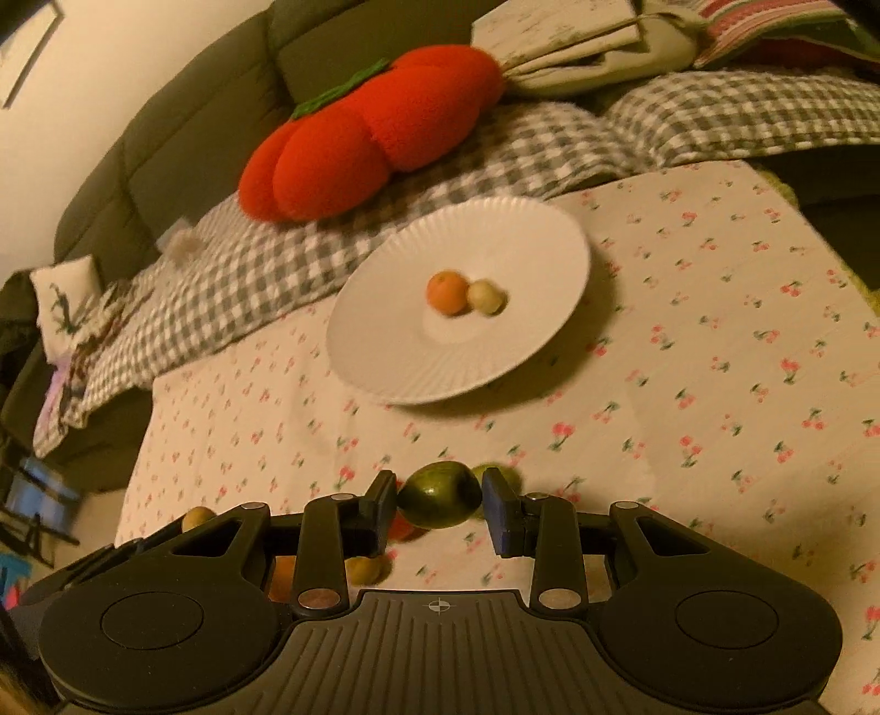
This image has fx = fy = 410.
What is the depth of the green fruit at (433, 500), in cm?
14.0
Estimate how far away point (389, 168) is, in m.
0.37
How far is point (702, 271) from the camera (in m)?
0.25
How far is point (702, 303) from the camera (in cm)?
23.7
